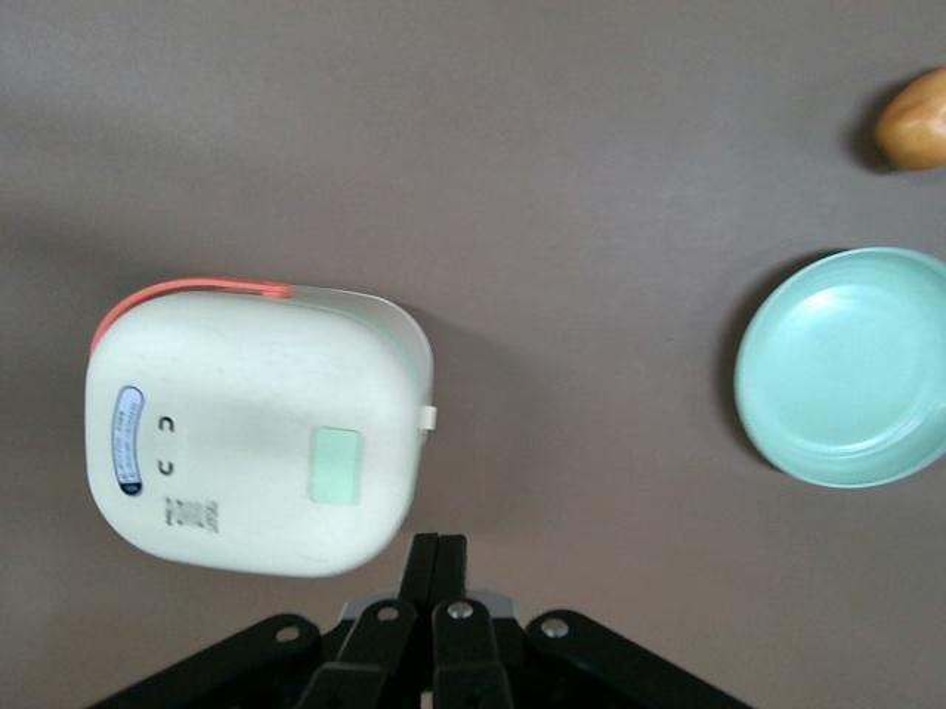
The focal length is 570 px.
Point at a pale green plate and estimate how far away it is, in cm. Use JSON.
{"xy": [843, 350], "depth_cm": 46.4}
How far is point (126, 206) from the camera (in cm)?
45.8
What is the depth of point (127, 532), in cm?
32.5
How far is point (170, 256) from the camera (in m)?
0.47
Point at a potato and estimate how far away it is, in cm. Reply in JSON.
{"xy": [911, 126], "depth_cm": 40.0}
